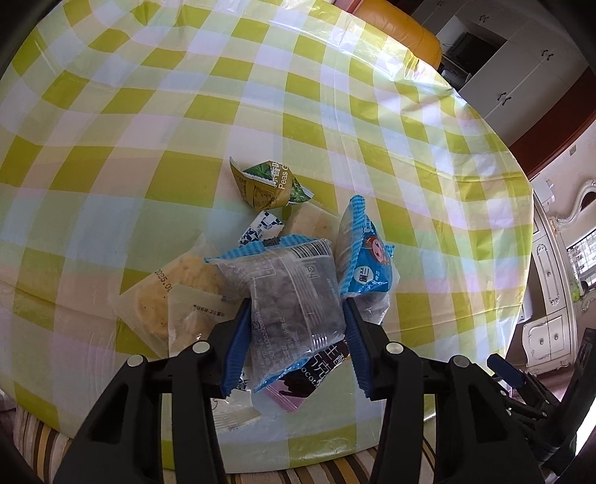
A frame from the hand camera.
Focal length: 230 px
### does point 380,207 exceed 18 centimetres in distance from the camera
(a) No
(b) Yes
b

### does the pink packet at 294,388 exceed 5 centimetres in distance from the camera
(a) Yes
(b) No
a

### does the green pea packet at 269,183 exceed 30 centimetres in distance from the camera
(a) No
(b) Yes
a

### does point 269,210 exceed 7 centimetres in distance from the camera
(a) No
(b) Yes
b

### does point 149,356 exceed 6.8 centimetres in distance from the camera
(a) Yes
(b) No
a

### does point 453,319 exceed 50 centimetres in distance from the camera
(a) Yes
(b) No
b

